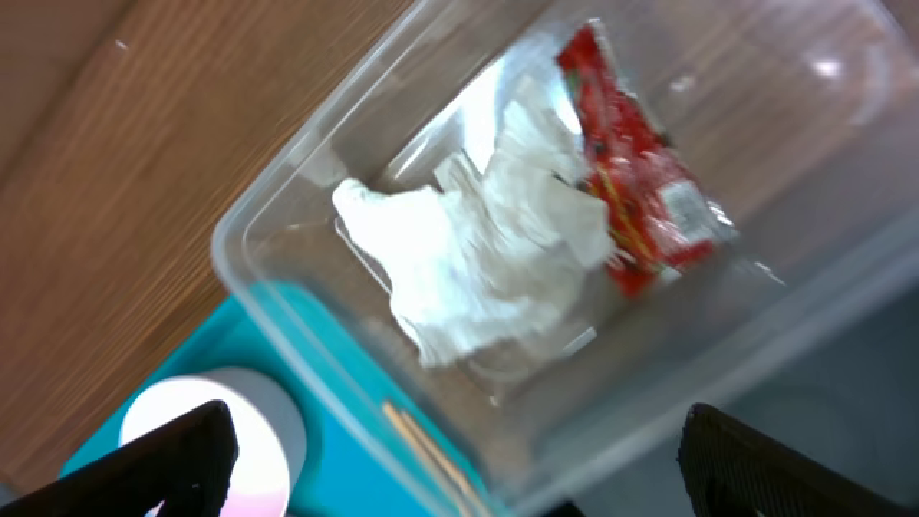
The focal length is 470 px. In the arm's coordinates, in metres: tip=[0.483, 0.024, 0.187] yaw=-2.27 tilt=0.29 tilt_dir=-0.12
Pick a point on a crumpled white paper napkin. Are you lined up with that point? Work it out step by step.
Crumpled white paper napkin: pixel (488, 259)
Going straight down, the gripper lands at: (505, 265)
Offset right in the image ≈ -0.008 m
Offset up in the image ≈ 0.004 m
Image right, in the arm's axes = (cos(yaw), sin(yaw)) = (cos(-2.27), sin(-2.27)) = (-0.644, -0.765)
Image up, in the arm's axes = (-sin(yaw), cos(yaw)) = (0.765, -0.644)
Move = offset right × image right + offset up × image up = -0.008 × (-0.644, -0.765) + 0.004 × (0.765, -0.644) = (0.008, 0.004) m
New position = tip + move = (0.483, 0.024) + (0.008, 0.004) = (0.491, 0.028) m
Length of the move = √(0.008² + 0.004²) = 0.009 m
Lined up (within 0.02 m)? 0.009 < 0.02, so yes
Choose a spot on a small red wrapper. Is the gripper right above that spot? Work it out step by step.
Small red wrapper: pixel (632, 173)
Going straight down, the gripper lands at: (505, 265)
Offset right in the image ≈ 0.064 m
Offset up in the image ≈ 0.050 m
Image right, in the arm's axes = (cos(yaw), sin(yaw)) = (cos(-2.27), sin(-2.27)) = (-0.644, -0.765)
Image up, in the arm's axes = (-sin(yaw), cos(yaw)) = (0.765, -0.644)
Move = offset right × image right + offset up × image up = 0.064 × (-0.644, -0.765) + 0.050 × (0.765, -0.644) = (-0.003, -0.081) m
New position = tip + move = (0.483, 0.024) + (-0.003, -0.081) = (0.480, -0.057) m
Length of the move = √((-0.003)² + (-0.081)²) = 0.081 m
Lined up (within 0.02 m)? 0.081 ≥ 0.02, so no
